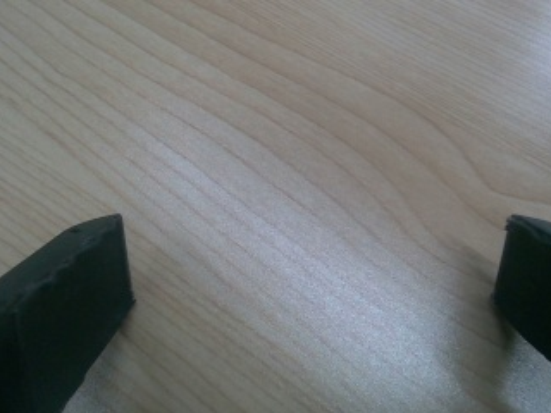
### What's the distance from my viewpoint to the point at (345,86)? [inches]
5.1in, roughly.

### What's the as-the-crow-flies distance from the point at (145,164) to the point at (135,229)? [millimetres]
Approximately 22mm.

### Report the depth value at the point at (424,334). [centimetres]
Estimated at 9.3cm.

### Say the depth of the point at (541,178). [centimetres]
The depth is 11.2cm.

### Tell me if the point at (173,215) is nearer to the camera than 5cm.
No

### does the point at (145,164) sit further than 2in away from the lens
Yes

